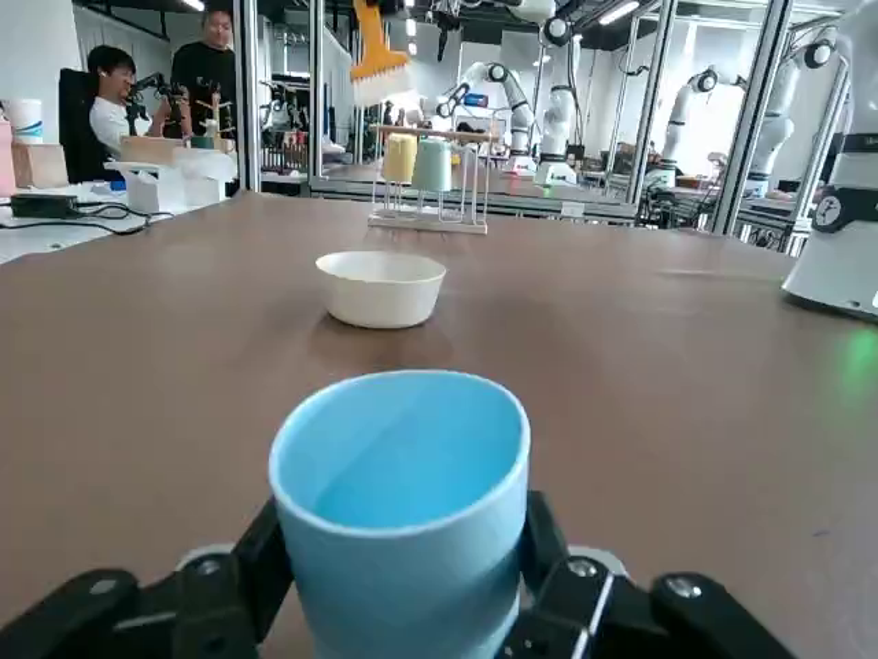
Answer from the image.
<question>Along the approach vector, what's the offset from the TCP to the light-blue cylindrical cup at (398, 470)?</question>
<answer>~23 mm</answer>
